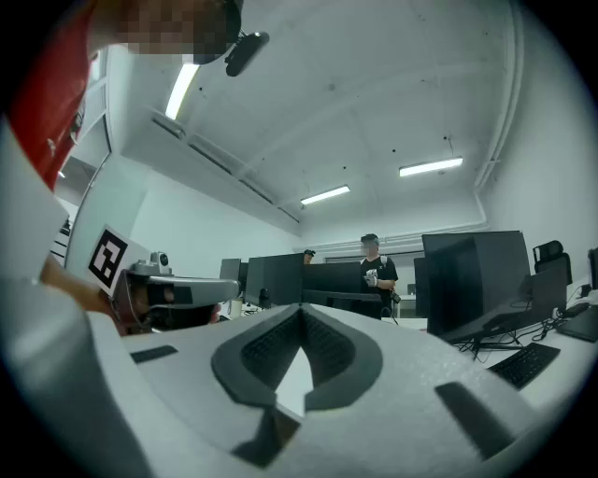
pixel column 269, row 298 camera depth (metres): 0.86
depth to pixel column 190, row 258 (metres): 2.13
pixel column 332, row 239 distance to camera (metres): 4.32
pixel column 182, row 168 camera distance (metres): 2.20
